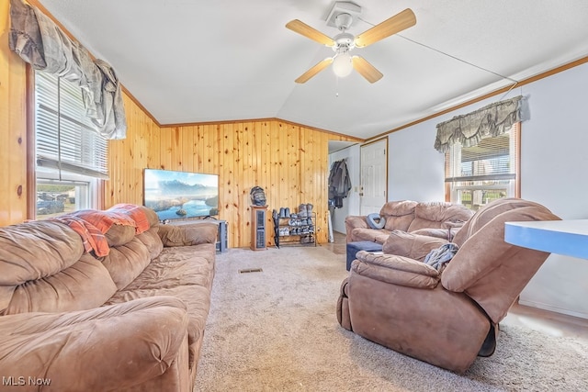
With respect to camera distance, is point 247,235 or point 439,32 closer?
point 439,32

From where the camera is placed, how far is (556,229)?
2.47ft

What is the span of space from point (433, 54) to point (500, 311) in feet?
7.10

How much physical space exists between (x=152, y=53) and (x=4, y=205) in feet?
5.22

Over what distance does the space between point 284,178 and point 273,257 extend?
1.67 meters

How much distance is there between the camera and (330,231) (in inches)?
207

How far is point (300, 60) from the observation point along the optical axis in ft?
9.04

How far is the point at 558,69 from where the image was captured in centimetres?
234

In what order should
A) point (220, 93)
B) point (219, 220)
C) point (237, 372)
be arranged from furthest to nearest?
point (219, 220) > point (220, 93) > point (237, 372)

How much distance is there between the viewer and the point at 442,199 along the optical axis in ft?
12.1

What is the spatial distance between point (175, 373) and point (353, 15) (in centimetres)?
236

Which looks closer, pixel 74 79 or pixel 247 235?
pixel 74 79

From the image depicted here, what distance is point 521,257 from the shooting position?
1.23 meters

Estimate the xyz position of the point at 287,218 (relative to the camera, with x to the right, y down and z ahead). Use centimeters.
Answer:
(-13, 41, 479)

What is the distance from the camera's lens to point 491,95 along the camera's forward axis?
2.99m

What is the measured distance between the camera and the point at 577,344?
174 centimetres

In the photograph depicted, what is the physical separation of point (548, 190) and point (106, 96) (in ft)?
13.4

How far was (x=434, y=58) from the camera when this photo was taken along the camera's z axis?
2410mm

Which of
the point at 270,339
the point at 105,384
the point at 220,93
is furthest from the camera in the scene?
the point at 220,93

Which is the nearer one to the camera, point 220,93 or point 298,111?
point 220,93

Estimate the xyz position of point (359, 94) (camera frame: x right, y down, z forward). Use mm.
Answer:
(868, -1348, 3400)

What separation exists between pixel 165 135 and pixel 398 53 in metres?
3.79

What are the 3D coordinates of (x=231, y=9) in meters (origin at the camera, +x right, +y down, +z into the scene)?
(-0.45, -1.35, 1.86)
